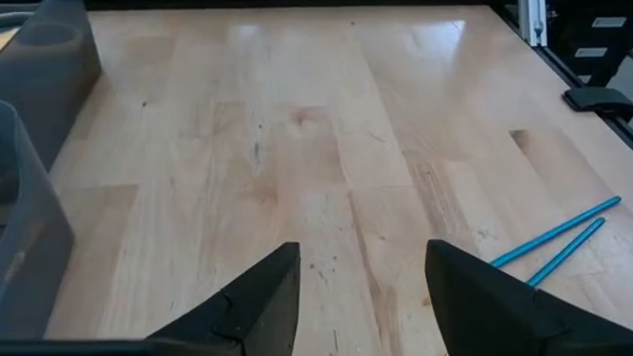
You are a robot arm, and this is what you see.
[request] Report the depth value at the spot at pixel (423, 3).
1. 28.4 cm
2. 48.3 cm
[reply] 2
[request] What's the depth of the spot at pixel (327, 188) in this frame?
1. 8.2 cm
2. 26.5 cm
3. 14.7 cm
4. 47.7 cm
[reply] 2
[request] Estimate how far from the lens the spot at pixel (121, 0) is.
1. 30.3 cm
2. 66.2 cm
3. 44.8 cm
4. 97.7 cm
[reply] 3
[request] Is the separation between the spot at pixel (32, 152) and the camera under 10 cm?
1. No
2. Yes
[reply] 1
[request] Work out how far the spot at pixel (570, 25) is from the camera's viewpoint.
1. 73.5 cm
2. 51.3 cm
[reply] 2
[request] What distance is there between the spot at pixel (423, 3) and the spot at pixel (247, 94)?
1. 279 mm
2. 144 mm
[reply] 1
